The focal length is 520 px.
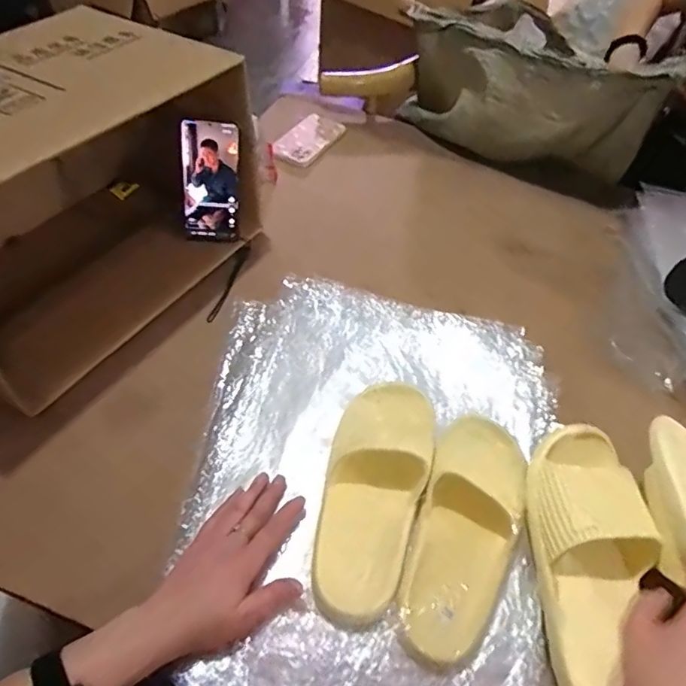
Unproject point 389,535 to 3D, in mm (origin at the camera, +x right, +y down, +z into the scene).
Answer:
(45, 186, 502)

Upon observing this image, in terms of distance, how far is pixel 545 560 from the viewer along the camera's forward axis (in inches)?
19.25

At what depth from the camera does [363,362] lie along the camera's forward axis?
640mm

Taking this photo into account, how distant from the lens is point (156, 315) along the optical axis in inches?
25.98

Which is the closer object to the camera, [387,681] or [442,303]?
[387,681]

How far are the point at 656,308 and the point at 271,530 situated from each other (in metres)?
0.60

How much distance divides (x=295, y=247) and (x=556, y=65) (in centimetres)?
52.3

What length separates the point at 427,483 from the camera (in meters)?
0.52

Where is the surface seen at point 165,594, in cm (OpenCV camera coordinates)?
(-15.7, 22.2, 45.6)

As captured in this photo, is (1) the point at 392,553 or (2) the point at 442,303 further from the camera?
(2) the point at 442,303

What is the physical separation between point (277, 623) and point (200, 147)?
55.4cm

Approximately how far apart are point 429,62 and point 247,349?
764mm

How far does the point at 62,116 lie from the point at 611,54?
1.05 metres

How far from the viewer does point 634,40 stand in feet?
3.35

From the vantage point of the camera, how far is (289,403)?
0.60 m

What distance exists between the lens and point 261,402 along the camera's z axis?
594 millimetres

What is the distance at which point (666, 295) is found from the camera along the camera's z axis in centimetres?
74.1

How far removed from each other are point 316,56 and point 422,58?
177.6cm

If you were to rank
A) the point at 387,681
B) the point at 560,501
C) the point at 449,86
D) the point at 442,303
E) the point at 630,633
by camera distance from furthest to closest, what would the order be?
1. the point at 449,86
2. the point at 442,303
3. the point at 560,501
4. the point at 387,681
5. the point at 630,633

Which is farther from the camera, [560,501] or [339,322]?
[339,322]

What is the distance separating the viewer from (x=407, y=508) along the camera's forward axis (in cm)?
51.8

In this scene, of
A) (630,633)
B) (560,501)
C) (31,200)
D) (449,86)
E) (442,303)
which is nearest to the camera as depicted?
(630,633)

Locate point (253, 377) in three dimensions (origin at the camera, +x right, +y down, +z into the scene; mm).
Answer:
(-104, 40, 605)
